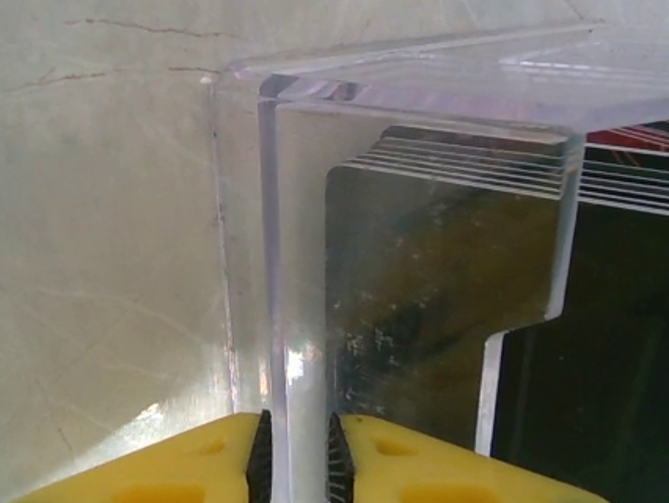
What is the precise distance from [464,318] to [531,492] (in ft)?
0.102

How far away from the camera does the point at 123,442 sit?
9.7 cm

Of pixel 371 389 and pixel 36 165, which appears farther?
pixel 371 389

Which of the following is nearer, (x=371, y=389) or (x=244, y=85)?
(x=244, y=85)

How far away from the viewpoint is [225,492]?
67 millimetres

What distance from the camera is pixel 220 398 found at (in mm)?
106

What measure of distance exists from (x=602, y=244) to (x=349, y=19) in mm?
50

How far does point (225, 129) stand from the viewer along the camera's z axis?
0.089 m

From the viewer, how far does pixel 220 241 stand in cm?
9.5

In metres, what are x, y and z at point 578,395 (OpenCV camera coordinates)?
(0.035, 0.021, 0.093)

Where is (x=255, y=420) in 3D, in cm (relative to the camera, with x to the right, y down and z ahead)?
(-1.1, 2.3, 8.6)

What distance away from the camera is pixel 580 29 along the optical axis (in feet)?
0.436

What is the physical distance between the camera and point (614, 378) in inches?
3.58

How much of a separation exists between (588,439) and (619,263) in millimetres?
28

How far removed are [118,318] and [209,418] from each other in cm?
2.7

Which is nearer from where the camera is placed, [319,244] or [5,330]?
[5,330]

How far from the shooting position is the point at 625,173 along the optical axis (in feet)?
0.290

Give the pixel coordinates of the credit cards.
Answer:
[432,290]
